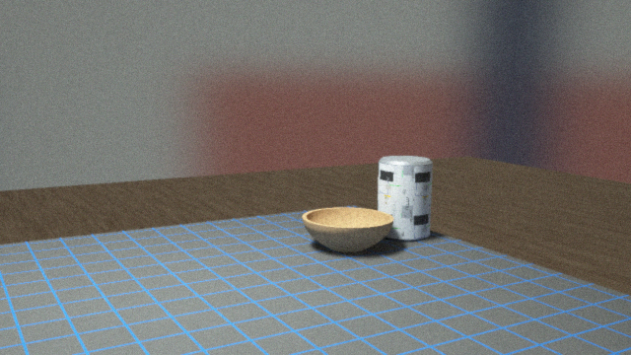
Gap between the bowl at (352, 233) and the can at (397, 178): 6 mm
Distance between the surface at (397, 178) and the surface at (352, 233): 120 mm
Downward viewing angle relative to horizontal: 9°
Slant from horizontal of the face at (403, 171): 90°
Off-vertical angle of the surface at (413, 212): 0°
